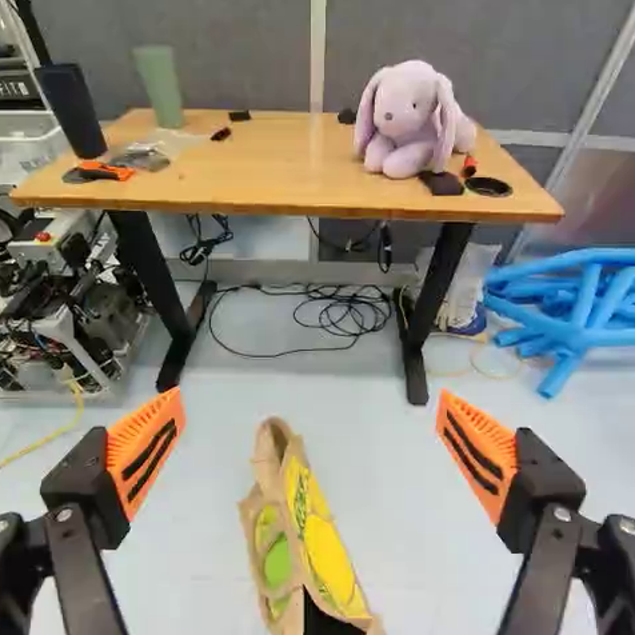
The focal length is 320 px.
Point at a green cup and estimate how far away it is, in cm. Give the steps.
Position in the image: (154, 59)
Edge pixels: (145, 90), (178, 84)
Apparent size = sqrt((178 - 145)^2 + (90 - 84)^2) = 34 px
Actual size: about 8.2 cm
Depth = focal length * actual size / apparent size = 320 * 8.2 / 34 = 77.2 cm
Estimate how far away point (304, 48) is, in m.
0.926
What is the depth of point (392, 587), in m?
0.770
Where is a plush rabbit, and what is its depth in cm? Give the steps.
Position in the image: (411, 122)
Edge pixels: (377, 72), (433, 171)
Apparent size = sqrt((433 - 377)^2 + (171 - 72)^2) = 114 px
Actual size: about 21.3 cm
Depth = focal length * actual size / apparent size = 320 * 21.3 / 114 = 59.8 cm
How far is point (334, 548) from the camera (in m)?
0.737
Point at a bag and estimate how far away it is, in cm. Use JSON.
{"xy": [311, 592], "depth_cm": 52.8}
